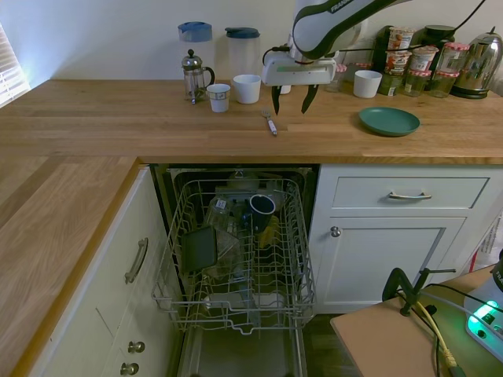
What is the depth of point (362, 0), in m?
0.523
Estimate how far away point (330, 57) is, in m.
0.780
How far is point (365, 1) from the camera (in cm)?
52.2
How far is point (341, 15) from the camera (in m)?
0.555
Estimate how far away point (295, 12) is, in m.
0.709
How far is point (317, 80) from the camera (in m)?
0.837
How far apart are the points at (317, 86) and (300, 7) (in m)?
0.220
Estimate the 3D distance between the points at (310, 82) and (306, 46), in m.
0.220
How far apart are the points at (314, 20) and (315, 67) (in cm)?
22.8
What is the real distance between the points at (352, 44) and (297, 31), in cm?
13.8
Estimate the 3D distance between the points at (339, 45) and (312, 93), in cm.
23.5
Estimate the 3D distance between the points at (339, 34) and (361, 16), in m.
0.052
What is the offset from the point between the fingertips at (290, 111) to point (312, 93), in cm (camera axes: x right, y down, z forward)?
5.7, -4.1, -4.2
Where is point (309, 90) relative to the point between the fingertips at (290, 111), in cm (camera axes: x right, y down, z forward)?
4.7, -4.8, -4.6
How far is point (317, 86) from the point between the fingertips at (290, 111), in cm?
10.6
